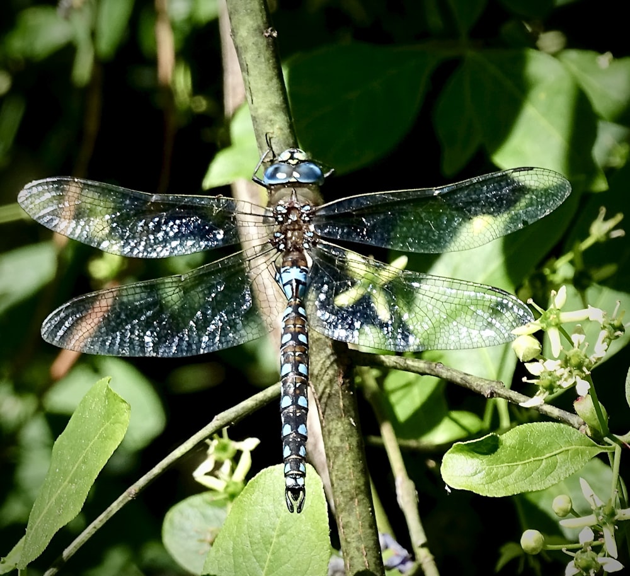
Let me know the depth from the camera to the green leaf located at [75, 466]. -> It's roughly 16.4 centimeters from the lens.
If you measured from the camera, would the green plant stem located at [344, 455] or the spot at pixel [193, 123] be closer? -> Going with the green plant stem located at [344, 455].
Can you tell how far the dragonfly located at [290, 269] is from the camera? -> It's about 20.9 centimeters away.
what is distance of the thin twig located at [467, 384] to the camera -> It's 16.9 centimeters away.
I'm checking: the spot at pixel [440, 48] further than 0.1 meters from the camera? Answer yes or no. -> yes
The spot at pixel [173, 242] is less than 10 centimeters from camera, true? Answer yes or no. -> no
